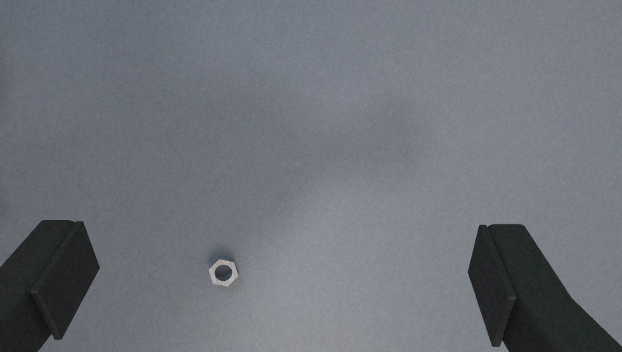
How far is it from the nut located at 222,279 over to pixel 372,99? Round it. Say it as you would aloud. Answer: Nine centimetres
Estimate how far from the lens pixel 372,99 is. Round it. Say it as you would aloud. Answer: Eighteen centimetres
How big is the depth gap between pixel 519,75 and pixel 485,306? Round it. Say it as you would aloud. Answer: Nine centimetres
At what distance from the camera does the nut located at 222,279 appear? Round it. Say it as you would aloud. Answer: Eighteen centimetres
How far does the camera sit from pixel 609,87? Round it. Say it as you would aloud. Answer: Nineteen centimetres
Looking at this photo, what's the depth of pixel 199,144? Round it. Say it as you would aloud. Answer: Seventeen centimetres
